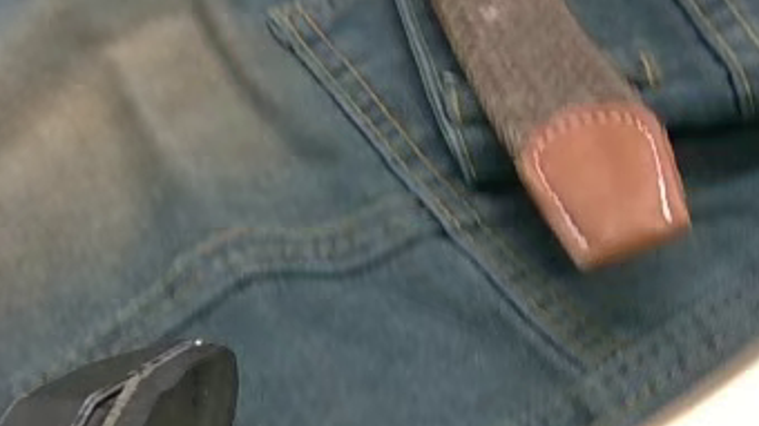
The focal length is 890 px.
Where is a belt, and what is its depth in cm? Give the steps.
Location: (530, 65)
Endpoints: (455, 55), (563, 1)
Size in the image = sqrt((563 - 455)^2 + (55 - 1)^2) = 121 px
True size ≈ 3.3 cm
Distance = focal length * true size / size in the image = 890 * 3.3 / 121 = 24.3 cm
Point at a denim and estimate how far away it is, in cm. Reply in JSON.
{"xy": [112, 79], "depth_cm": 28.0}
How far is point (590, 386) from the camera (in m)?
0.21
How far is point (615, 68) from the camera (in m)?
0.23
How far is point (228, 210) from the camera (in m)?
0.24
